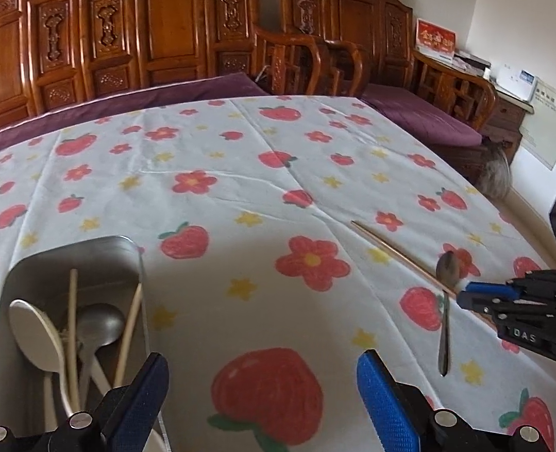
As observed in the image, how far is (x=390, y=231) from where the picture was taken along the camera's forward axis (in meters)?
0.35

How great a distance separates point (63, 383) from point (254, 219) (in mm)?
243

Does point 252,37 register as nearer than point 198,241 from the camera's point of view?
No

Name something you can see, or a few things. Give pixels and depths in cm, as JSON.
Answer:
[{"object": "tin", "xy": [17, 279], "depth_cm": 19.0}]

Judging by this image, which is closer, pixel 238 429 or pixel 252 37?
pixel 238 429

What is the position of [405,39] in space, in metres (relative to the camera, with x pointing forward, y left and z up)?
(1.328, -0.647, 0.978)

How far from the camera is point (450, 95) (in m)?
1.19

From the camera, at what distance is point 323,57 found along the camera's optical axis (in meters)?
0.72

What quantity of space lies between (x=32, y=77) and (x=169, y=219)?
1.14 m

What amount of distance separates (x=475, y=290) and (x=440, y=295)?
3.8 centimetres

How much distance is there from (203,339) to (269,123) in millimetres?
415

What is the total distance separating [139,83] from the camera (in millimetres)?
1062

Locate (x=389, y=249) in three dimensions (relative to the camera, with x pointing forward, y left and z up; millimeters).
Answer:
(324, -119, -22)

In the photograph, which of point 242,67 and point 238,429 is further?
point 242,67

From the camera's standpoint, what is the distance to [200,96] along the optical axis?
958mm

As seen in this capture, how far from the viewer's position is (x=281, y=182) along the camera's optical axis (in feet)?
1.31

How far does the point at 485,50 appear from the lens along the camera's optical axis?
141.6 centimetres

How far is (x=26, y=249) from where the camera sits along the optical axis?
27.4cm
